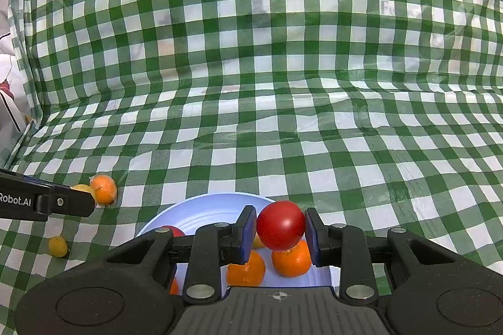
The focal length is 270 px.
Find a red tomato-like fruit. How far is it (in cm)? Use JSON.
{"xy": [282, 219], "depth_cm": 13.2}
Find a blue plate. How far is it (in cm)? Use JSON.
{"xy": [203, 210], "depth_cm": 28.0}
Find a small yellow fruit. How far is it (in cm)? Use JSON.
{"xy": [57, 244], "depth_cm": 22.5}
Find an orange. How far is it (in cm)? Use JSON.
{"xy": [250, 273], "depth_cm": 21.1}
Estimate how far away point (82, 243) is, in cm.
25.1
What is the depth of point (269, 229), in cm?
13.2
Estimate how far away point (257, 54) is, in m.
0.482
